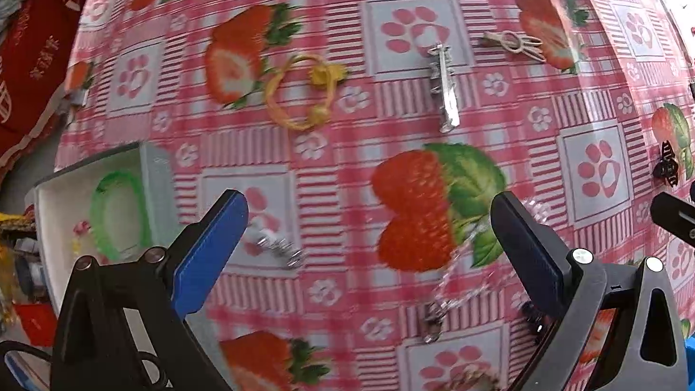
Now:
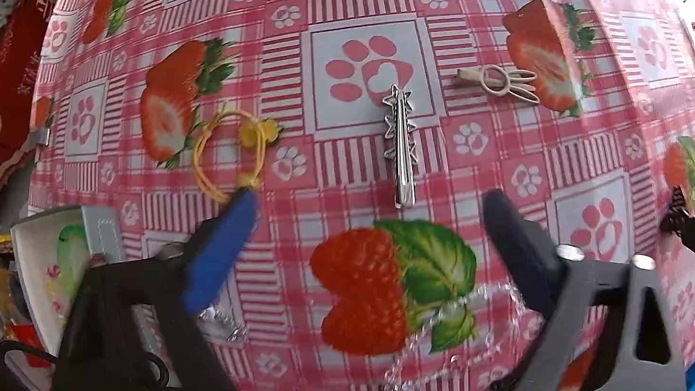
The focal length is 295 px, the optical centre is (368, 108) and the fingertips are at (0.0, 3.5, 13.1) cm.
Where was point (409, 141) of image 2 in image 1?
[450, 82]
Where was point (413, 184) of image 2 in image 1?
[456, 112]
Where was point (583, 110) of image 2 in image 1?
[580, 70]
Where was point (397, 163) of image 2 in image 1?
[443, 97]
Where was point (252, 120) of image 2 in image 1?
[323, 63]
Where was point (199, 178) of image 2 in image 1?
[272, 113]
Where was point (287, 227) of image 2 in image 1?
[350, 151]
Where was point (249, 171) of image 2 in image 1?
[321, 104]
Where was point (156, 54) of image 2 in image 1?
[221, 15]
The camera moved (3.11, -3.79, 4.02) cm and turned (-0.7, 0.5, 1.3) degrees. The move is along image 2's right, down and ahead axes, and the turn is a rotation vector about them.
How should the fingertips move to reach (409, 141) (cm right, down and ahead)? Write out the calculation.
In image 1: (450, 82)
Lens distortion: small
With the camera's turn undone = (450, 82) rotated by (0.7, -0.5, -1.3) degrees = (447, 77)
Shift in y = 77 - 141 = -64 px
Pixels from centre = 77 - 108 = -31 px
Depth = (focal length · move down - pixels from centre · move ahead) / shift = (295 · (-3.79) - (-31) · 4.02) / (-64) = (-1118.05 - (-124.62)) / (-64) = -993.43 / (-64) = 15.5 cm
Right of the camera = (x - centre x) · depth / focal length = (409 - 368) · 15.5 / 295 = 2.2 cm
Down from the camera = (y - centre y) · depth / focal length = (141 - 108) · 15.5 / 295 = 1.7 cm
Offset = (right, down, depth) - fingertips = (2.2, 1.7, 15.5) - (0.0, 3.5, 13.1) = (2.2, -1.8, 2.4) cm
Between the fingers? no
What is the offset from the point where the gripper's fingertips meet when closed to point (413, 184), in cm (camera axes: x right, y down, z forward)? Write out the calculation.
In image 1: (456, 112)
Lens distortion: small
With the camera's turn undone = (456, 112) rotated by (0.7, -0.5, -1.3) degrees = (453, 106)
Shift in y = 106 - 184 = -78 px
Pixels from centre = 106 - 108 = -2 px
Depth = (focal length · move down - pixels from centre · move ahead) / shift = (295 · (-3.79) - (-2) · 4.02) / (-78) = (-1118.05 - (-8.04)) / (-78) = -1110.01 / (-78) = 14.2 cm
Right of the camera = (x - centre x) · depth / focal length = (413 - 368) · 14.2 / 295 = 2.2 cm
Down from the camera = (y - centre y) · depth / focal length = (184 - 108) · 14.2 / 295 = 3.7 cm
Offset = (right, down, depth) - fingertips = (2.2, 3.7, 14.2) - (0.0, 3.5, 13.1) = (2.2, 0.2, 1.1) cm
Between the fingers? maybe
